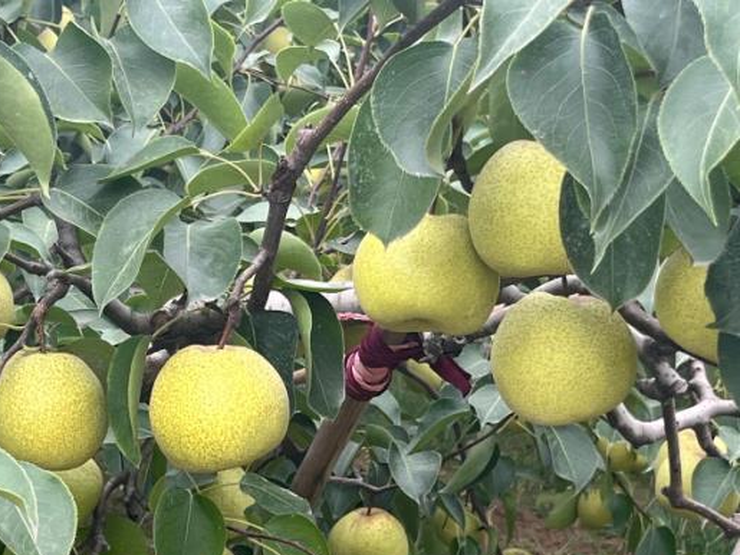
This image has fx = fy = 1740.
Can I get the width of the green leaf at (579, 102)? Approximately 2.2 in.
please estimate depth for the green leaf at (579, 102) Approximately 32.6 in.
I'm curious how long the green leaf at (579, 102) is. Approximately 3.5 in.
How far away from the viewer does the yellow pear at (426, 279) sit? Approximately 39.8 in.
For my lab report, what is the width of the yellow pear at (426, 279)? Approximately 3.4 in.
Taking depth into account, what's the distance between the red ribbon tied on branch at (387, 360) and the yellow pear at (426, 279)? Approximately 9.4 in.
